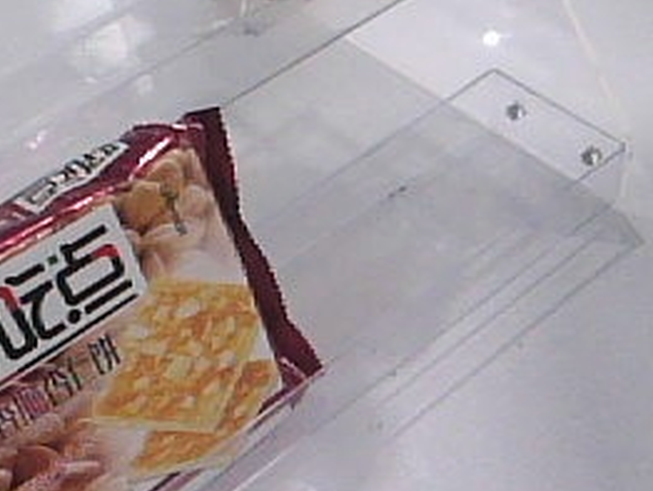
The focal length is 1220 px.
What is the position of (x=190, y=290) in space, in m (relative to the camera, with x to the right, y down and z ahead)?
(-0.045, 0.015, 0.407)

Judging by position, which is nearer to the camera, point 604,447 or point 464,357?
point 604,447

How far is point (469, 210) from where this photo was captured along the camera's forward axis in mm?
545

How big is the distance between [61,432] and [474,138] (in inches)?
10.56

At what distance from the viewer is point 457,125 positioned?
23.09 inches

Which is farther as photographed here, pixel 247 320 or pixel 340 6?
pixel 340 6

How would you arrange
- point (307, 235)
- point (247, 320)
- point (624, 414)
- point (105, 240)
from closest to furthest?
point (105, 240)
point (247, 320)
point (624, 414)
point (307, 235)

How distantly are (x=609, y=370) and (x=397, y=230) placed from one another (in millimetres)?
116

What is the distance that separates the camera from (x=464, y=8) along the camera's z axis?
0.652 meters

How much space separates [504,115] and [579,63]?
55 mm

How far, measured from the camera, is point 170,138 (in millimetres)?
396

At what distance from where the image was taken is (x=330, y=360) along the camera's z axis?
49.0 cm

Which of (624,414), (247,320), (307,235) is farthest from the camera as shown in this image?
(307,235)

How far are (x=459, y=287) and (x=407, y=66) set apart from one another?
0.154 m

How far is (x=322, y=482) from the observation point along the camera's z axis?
0.448 metres

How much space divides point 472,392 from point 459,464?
0.034m

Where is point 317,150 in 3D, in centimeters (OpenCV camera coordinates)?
(-0.4, -4.5, 58.1)

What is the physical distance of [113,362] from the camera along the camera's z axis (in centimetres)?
39.4

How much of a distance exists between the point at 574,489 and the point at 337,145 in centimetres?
21.5

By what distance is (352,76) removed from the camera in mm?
619

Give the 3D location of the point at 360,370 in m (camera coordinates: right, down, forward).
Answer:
(0.013, 0.050, 0.485)

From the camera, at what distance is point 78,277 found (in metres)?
0.380

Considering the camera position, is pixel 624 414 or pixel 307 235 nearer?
pixel 624 414
